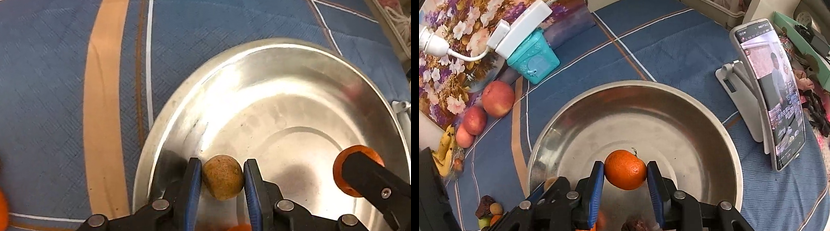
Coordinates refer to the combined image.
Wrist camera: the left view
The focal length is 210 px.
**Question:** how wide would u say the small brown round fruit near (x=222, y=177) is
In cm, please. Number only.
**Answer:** 2

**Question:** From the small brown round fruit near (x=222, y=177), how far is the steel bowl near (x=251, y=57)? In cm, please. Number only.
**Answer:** 8

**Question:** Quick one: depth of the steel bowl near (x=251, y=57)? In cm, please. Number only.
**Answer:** 14

